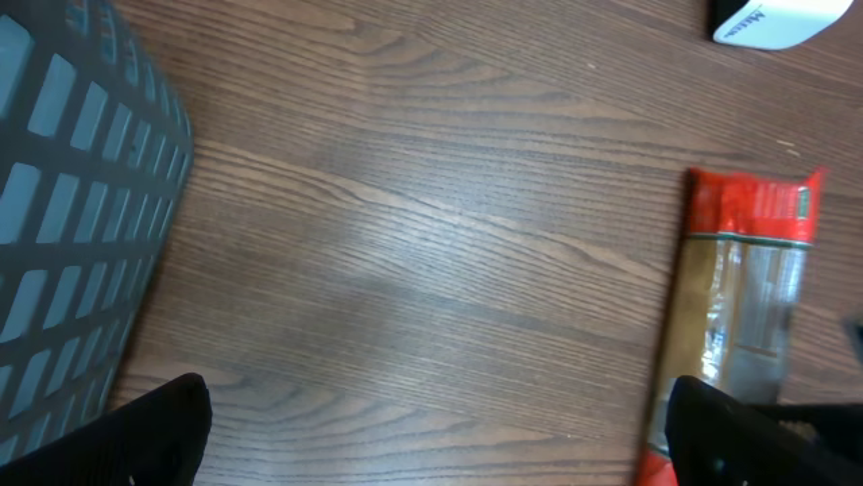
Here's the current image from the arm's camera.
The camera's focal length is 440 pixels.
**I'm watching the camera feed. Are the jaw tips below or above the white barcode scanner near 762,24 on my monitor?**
Below.

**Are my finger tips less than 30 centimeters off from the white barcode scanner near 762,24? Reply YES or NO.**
NO.

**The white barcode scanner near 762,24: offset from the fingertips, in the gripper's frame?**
Right by 27.9 centimeters, up by 7.7 centimeters, forward by 34.2 centimeters.

